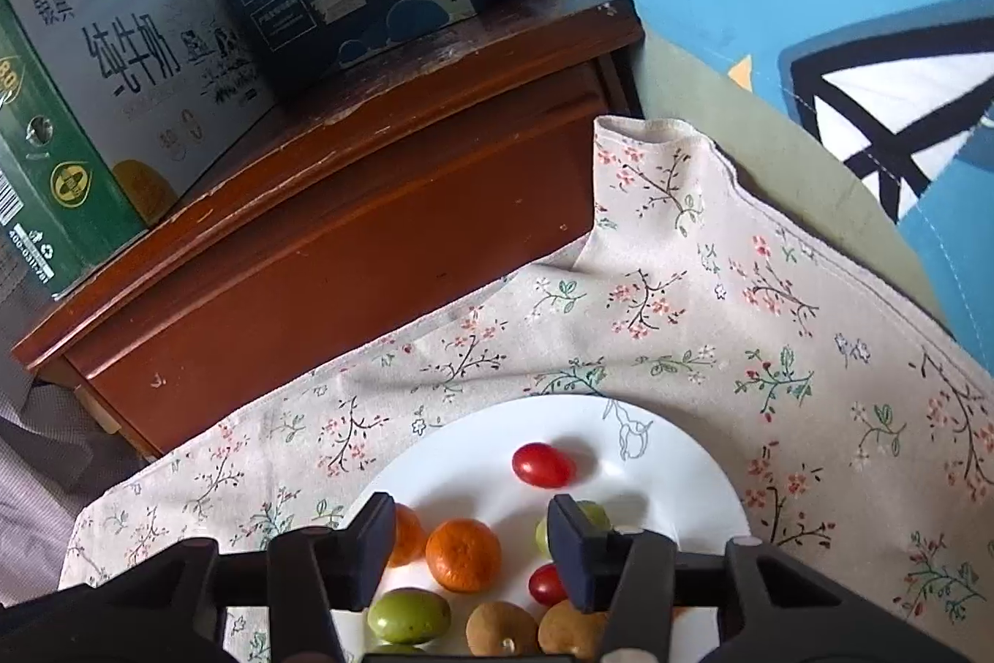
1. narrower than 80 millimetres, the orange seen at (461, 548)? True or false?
true
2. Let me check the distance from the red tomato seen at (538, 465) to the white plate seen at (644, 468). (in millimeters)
49
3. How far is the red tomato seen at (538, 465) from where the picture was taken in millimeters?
248
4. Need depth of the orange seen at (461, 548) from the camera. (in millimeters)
221
